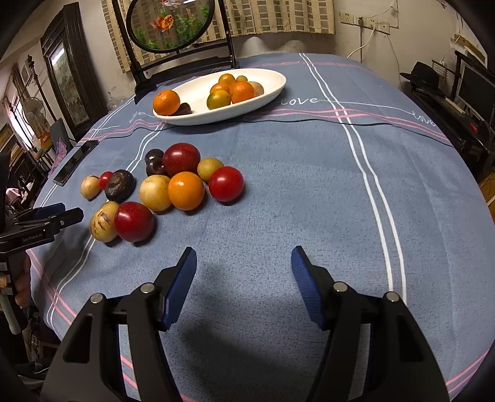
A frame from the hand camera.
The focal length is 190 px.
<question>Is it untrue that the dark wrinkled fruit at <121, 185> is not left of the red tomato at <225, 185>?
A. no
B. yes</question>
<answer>B</answer>
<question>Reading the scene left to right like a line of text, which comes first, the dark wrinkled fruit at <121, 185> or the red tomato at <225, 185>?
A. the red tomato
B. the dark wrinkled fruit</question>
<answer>B</answer>
